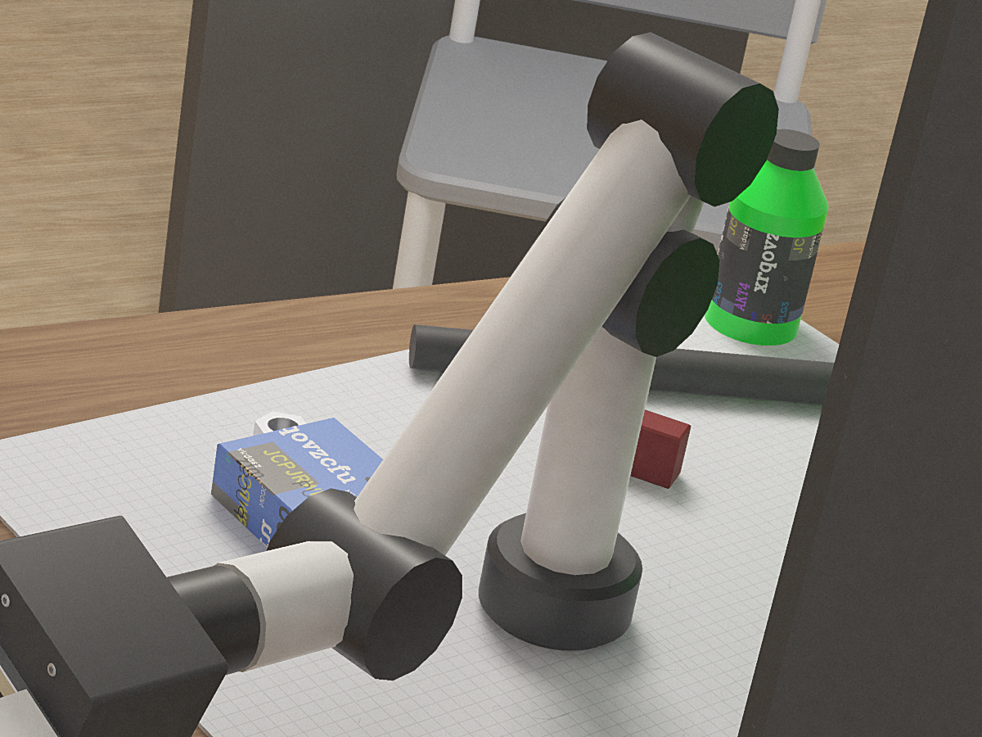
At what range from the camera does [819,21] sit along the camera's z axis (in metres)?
2.803

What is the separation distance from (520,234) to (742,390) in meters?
1.792

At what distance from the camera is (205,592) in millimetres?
946

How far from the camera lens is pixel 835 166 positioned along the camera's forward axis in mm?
3920

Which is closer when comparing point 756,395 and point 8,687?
point 8,687

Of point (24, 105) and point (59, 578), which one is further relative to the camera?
point (24, 105)

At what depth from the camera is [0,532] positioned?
1.173 m

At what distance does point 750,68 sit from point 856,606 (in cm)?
358.6

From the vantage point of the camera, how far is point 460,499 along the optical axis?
1017mm

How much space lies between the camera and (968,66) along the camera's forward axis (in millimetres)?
631

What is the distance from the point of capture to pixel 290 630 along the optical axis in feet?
3.176

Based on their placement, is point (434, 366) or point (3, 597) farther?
point (434, 366)

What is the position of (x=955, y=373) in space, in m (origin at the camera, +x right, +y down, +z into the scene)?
(0.133, 0.002, 0.708)

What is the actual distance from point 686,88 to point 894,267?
1.363ft

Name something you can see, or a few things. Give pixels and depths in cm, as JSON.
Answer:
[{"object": "block", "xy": [660, 449], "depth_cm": 129.7}]

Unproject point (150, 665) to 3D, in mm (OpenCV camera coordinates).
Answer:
(-123, 107, 893)

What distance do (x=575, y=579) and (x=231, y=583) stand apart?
23.8 centimetres

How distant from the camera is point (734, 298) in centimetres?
146.5
